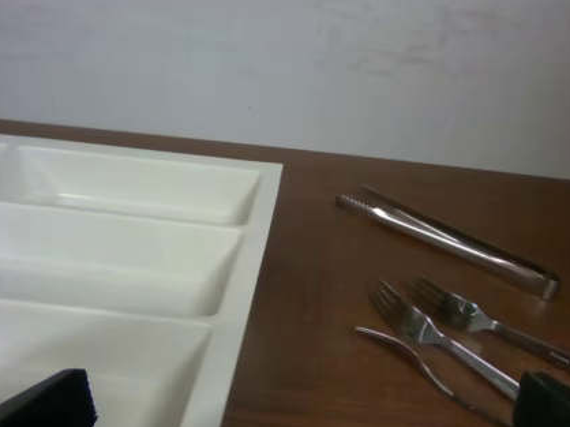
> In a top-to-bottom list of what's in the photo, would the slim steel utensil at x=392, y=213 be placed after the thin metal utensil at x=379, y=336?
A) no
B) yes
A
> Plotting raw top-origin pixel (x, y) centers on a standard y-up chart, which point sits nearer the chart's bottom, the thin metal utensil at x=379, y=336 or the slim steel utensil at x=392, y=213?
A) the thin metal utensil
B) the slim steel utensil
B
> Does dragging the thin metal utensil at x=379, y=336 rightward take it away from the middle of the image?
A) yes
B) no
A
